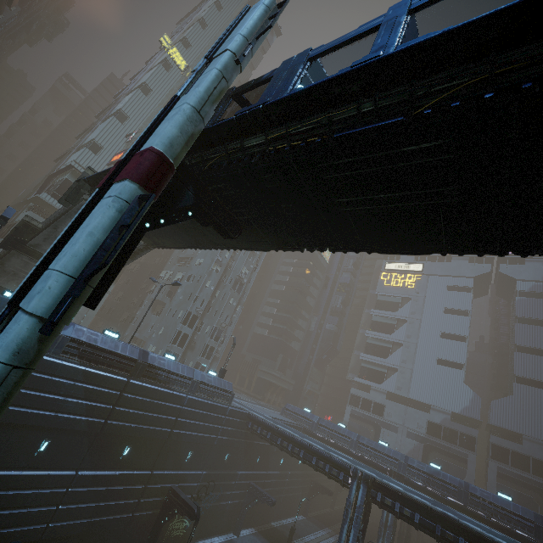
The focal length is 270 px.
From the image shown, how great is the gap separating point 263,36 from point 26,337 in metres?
11.4

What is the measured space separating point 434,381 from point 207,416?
5165 cm

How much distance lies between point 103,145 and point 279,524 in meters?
55.0

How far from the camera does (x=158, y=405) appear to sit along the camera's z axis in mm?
21844

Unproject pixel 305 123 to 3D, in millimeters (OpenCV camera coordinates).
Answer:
(771, -3408, 6250)

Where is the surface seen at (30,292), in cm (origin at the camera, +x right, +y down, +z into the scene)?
(-505, 43, 568)

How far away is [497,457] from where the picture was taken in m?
46.9

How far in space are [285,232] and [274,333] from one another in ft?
185

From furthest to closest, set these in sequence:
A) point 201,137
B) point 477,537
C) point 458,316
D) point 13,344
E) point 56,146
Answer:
point 56,146
point 458,316
point 477,537
point 201,137
point 13,344

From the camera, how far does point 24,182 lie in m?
70.8

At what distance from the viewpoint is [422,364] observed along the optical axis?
59.5 meters

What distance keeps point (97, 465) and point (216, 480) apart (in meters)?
13.3

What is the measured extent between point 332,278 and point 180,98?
6894 cm

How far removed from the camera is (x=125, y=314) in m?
48.2

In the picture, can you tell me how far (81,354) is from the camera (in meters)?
17.8

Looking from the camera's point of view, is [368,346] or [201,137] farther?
[368,346]

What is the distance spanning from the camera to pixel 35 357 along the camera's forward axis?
521 centimetres

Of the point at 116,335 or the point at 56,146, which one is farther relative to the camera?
the point at 56,146

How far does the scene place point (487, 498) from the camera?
28172 mm

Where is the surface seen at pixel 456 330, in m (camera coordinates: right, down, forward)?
(40.57, 12.96, 59.69)

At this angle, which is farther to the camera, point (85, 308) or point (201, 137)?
point (85, 308)

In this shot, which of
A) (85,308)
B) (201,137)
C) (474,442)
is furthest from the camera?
(474,442)

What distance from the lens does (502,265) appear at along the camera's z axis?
2424 inches
